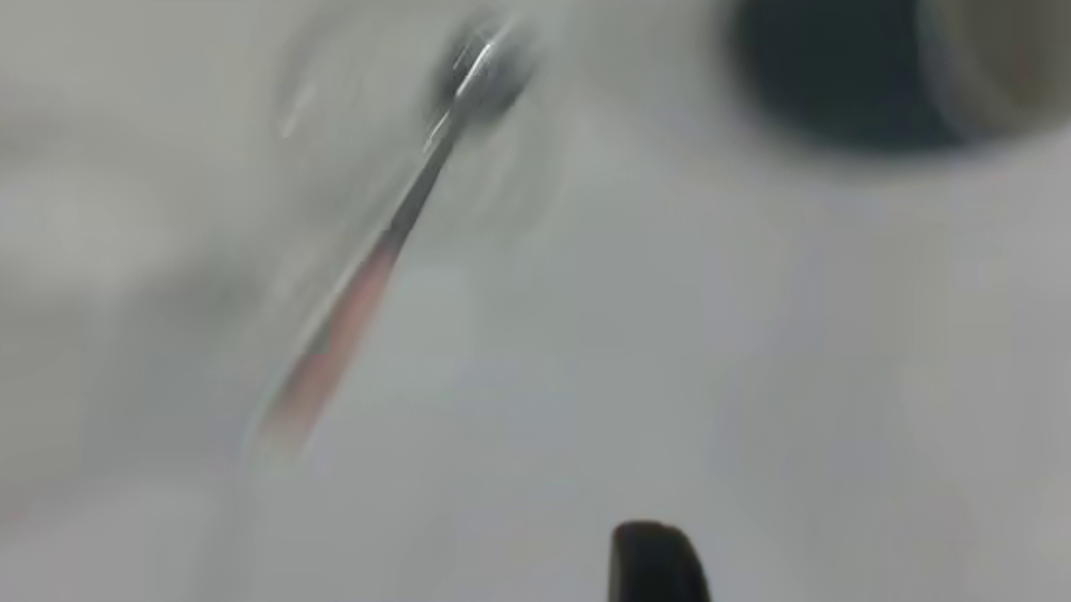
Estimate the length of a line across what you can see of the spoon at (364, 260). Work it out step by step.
Physical span ≈ 14.7 cm
Opposite edges: (263, 422), (514, 24)
Span in pixels = √((514 - 263)² + (422 - 24)²) = 471 px
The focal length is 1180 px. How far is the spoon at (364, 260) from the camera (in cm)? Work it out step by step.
Distance = focal length × physical span / span in pixels = 1180 × 14.7 / 471 = 36.8 cm
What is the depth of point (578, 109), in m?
0.387
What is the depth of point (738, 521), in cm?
42.5
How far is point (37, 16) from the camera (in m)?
0.316
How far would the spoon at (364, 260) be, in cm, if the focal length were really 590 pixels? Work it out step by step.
Distance = focal length × physical span / span in pixels = 590 × 14.7 / 471 = 18.4 cm
